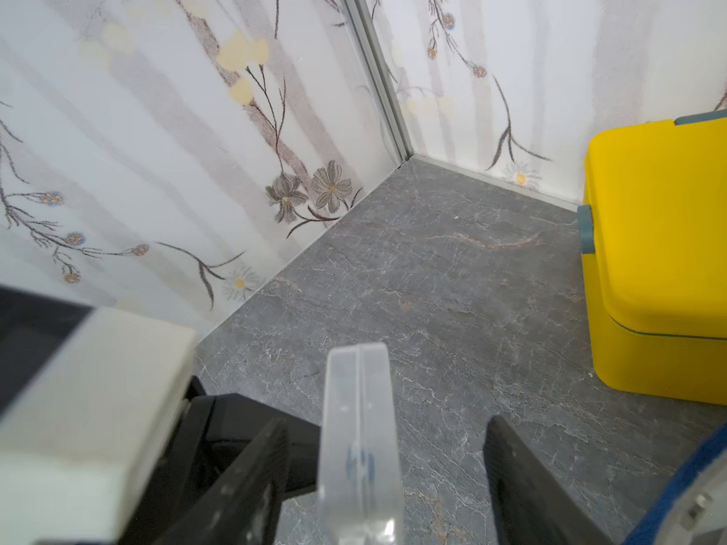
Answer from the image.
Find the distance between the spot at 216,260 and the camera. Measure in cm. Just the number. Answer: 67
Out of the spot at 617,234 and the spot at 631,398, which is closer in? Answer: spot at 617,234
Camera-to-spot at 188,304 range (cm)? Just the number. Answer: 68
